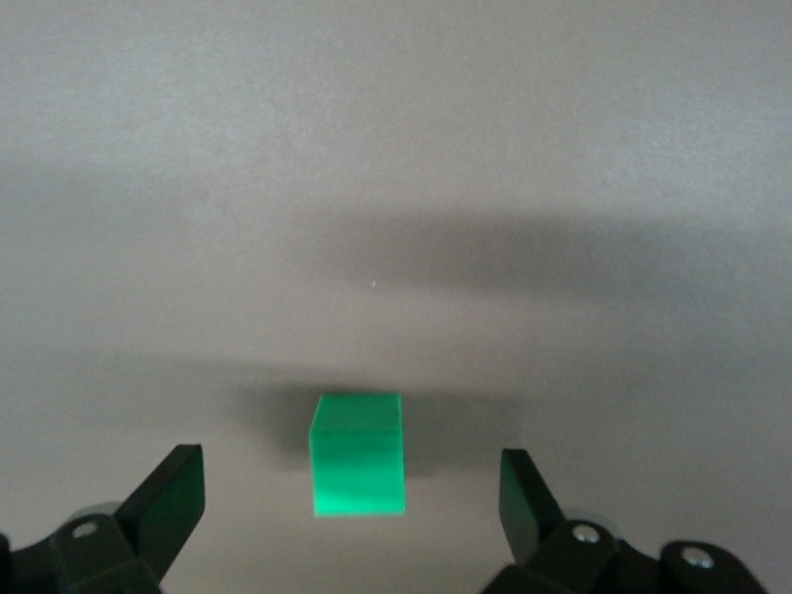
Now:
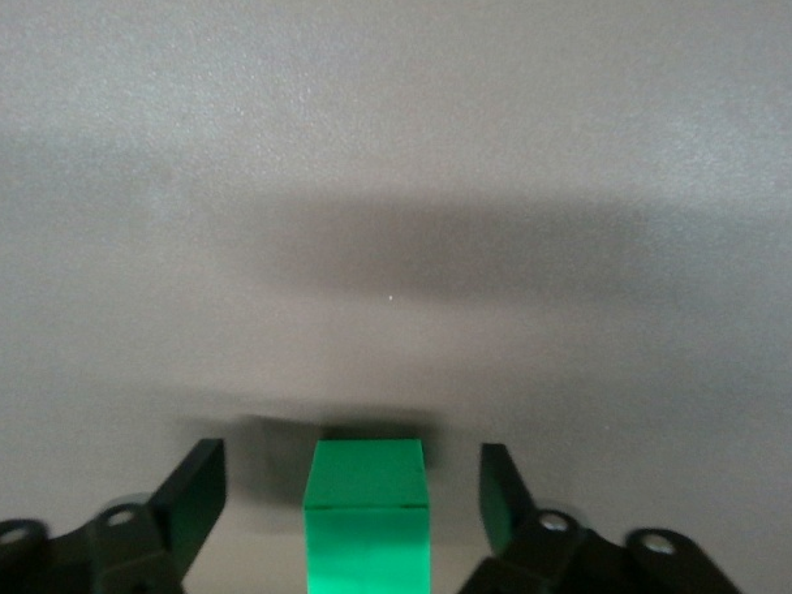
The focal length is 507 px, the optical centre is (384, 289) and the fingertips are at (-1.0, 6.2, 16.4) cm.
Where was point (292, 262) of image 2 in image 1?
[301, 258]
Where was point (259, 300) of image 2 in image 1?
[275, 288]
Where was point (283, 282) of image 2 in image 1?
[293, 274]
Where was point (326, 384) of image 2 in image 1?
[327, 353]
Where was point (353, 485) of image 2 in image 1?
[346, 423]
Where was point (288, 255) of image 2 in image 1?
[297, 253]
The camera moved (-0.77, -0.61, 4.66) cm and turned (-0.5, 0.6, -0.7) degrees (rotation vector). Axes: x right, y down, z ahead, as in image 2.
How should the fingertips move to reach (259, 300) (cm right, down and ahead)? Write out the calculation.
In image 1: (275, 288)
Lens distortion: small
Without the rotation = (275, 288) rotated by (0.5, -0.6, 0.7) degrees = (269, 282)
Parallax in y = 282 − 300 = -18 px
Pixels from centre = 282 − 289 = -7 px
Depth = (focal length × move down − pixels from centre × move ahead) / parallax = (507 × (-0.61) − (-7) × 4.66) / (-18) = (-309.27 − (-32.62)) / (-18) = -276.65 / (-18) = 15.4 cm
Right of the camera = (x − centre x) × depth / focal length = (259 − 384) × 15.4 / 507 = -3.8 cm
Down from the camera = (y − centre y) × depth / focal length = (300 − 289) × 15.4 / 507 = 0.3 cm
Offset = (right, down, depth) − fingertips = (-3.8, 0.3, 15.4) − (-1.0, 6.2, 16.4) = (-2.8, -5.9, -1.0) cm
Is that point where the fingertips would close? no
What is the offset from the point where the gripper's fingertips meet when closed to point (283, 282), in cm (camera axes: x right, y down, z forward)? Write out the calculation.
In image 1: (293, 274)
Lens distortion: small
Without the rotation = (293, 274) rotated by (0.5, -0.6, 0.7) degrees = (288, 268)
Parallax in y = 268 − 282 = -14 px
Pixels from centre = 268 − 289 = -21 px
Depth = (focal length × move down − pixels from centre × move ahead) / parallax = (507 × (-0.61) − (-21) × 4.66) / (-14) = (-309.27 − (-97.86)) / (-14) = -211.41 / (-14) = 15.1 cm
Right of the camera = (x − centre x) × depth / focal length = (283 − 384) × 15.1 / 507 = -3.0 cm
Down from the camera = (y − centre y) × depth / focal length = (282 − 289) × 15.1 / 507 = -0.2 cm
Offset = (right, down, depth) − fingertips = (-3.0, -0.2, 15.1) − (-1.0, 6.2, 16.4) = (-2.0, -6.4, -1.3) cm
Is that point where the fingertips would close? no
